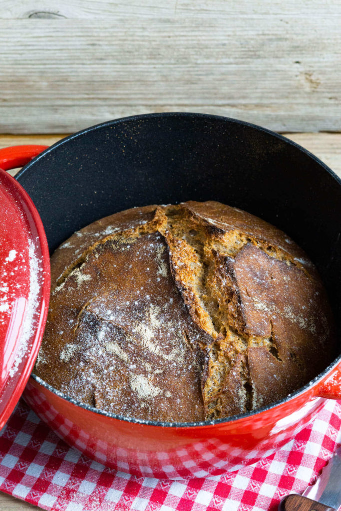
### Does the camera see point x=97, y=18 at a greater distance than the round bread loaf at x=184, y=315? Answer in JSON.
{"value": true}

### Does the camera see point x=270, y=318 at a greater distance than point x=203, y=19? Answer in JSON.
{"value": false}

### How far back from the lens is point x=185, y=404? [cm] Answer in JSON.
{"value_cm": 53.5}

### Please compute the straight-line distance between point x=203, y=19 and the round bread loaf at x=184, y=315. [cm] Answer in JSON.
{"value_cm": 32.2}

